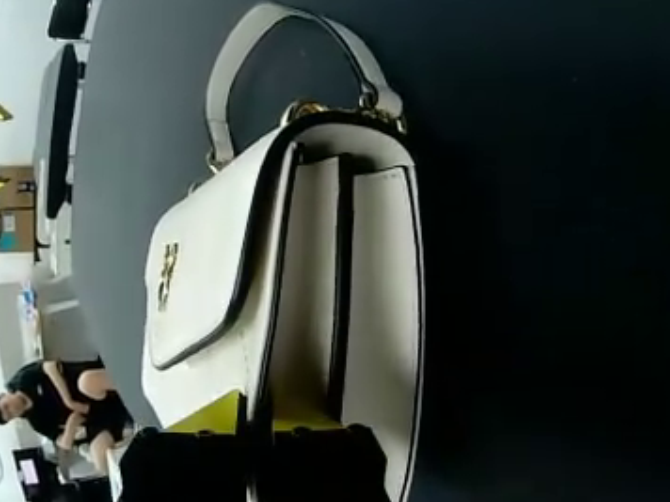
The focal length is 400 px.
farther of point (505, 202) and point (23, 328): Point (23, 328)
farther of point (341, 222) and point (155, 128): Point (155, 128)
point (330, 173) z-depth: 13 cm
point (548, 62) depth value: 12 cm
